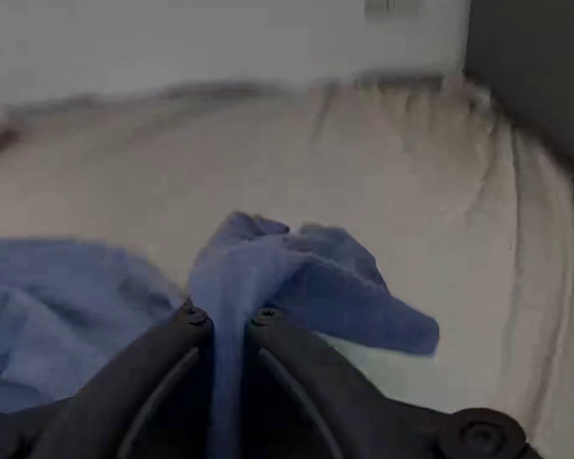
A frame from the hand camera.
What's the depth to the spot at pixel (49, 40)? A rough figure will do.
Its depth is about 77cm.
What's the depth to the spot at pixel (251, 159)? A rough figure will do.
Its depth is about 66cm.
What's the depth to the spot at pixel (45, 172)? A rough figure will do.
Its depth is about 63cm.
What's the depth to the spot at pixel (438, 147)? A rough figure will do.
Its depth is about 67cm.
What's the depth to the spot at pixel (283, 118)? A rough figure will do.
Its depth is about 78cm.
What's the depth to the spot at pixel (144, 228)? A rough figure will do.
Its depth is about 52cm.
